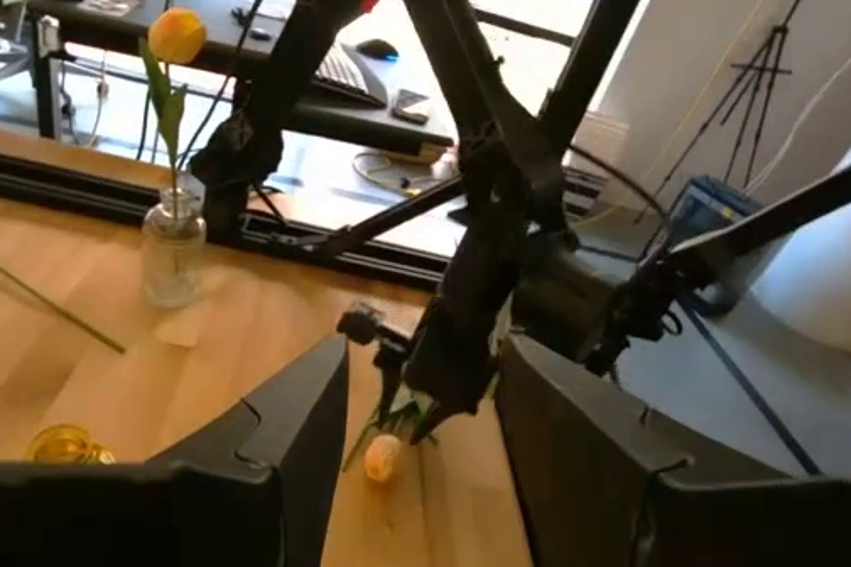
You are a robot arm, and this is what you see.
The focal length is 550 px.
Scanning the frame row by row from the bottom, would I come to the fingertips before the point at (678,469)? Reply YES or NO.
NO.

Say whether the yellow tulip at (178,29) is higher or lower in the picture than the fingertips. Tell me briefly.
The yellow tulip at (178,29) is higher in the picture.

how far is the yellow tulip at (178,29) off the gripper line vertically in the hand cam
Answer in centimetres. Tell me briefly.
Target offset 8.5 cm up.

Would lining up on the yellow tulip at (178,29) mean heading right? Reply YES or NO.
NO

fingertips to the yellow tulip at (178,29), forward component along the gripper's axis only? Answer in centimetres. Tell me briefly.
34.8 cm forward.

